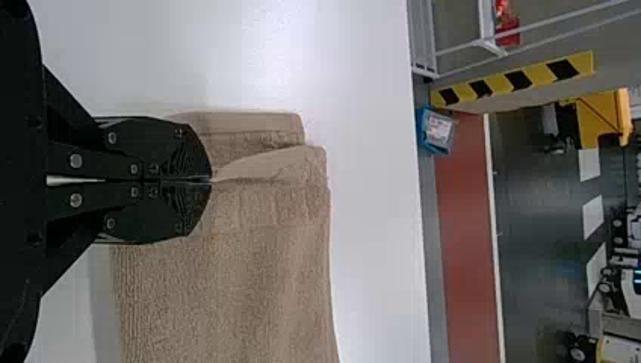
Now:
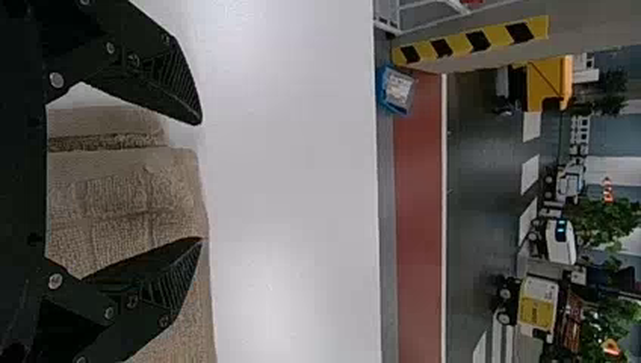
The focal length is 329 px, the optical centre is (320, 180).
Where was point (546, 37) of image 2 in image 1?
[592, 72]
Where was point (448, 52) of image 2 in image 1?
[488, 92]
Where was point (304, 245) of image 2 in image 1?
[351, 265]
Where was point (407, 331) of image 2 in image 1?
out of view
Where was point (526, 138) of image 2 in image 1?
[584, 177]
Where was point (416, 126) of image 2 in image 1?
[459, 166]
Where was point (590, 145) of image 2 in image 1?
out of view
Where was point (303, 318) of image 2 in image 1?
[350, 338]
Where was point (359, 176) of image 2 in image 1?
[401, 202]
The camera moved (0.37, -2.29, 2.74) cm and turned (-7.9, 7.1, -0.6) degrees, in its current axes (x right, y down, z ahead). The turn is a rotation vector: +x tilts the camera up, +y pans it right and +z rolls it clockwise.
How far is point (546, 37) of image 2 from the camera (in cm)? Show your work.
Same point in image 1: (592, 72)
Lens distortion: small
With the camera's turn undone = (592, 72) rotated by (7.9, -7.1, 0.6) degrees = (543, 34)
Shift in x = 543 - 546 = -3 px, too small to triangulate
Depth by eye ≈ 151.8 cm
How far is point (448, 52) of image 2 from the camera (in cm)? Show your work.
Same point in image 1: (488, 92)
Lens distortion: small
With the camera's turn undone = (488, 92) rotated by (7.9, -7.1, 0.6) degrees = (447, 49)
Shift in y = 49 - 52 = -3 px, too small to triangulate
Depth by eye ≈ 179.1 cm
